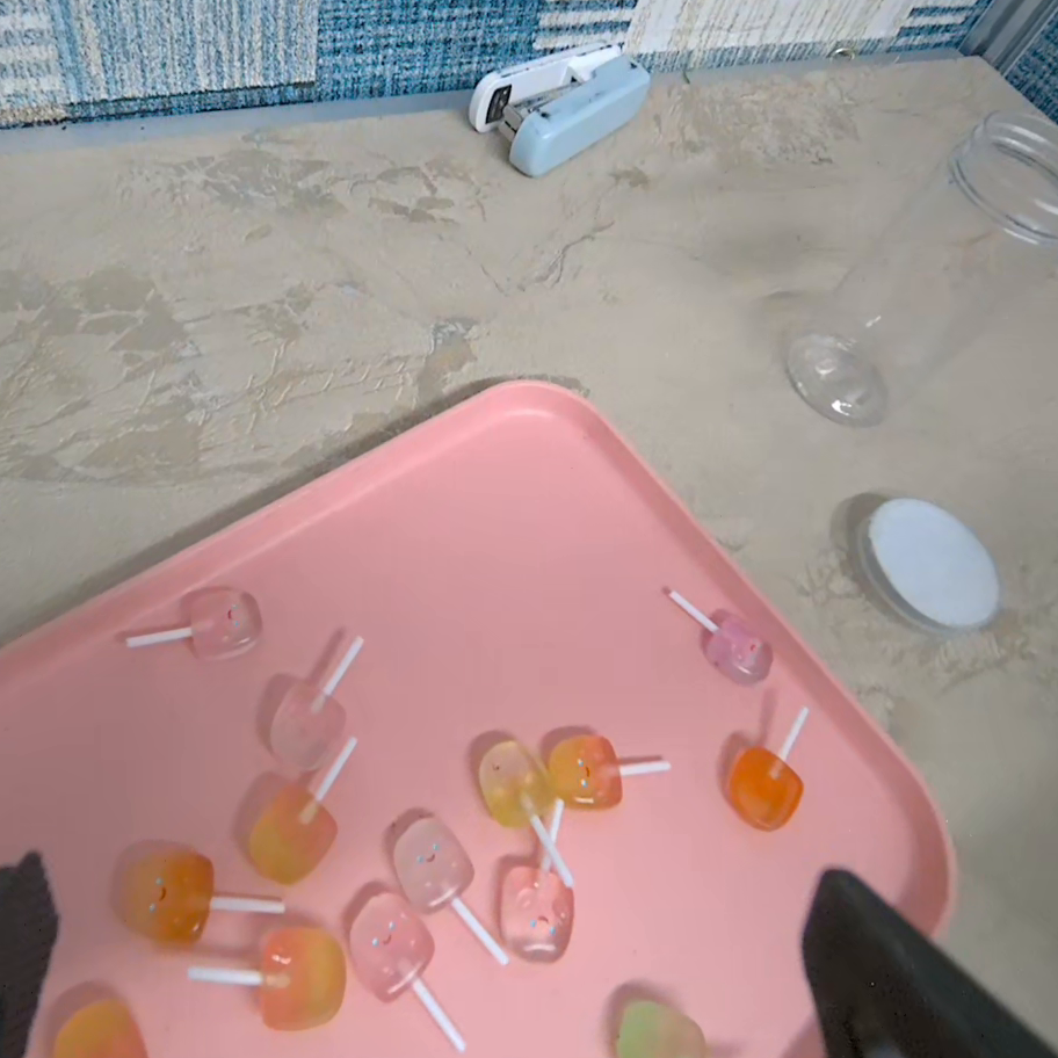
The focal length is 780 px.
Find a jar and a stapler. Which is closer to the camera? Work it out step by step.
Jar: at (994, 222), depth ≈ 28.1 cm
Stapler: at (570, 96), depth ≈ 40.4 cm
Compare the depths: 28.1 < 40.4
Closer to the camera: jar
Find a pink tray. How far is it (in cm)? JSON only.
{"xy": [500, 541], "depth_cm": 28.6}
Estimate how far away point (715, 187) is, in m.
0.438
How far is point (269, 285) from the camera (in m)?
0.337
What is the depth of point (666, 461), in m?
0.326
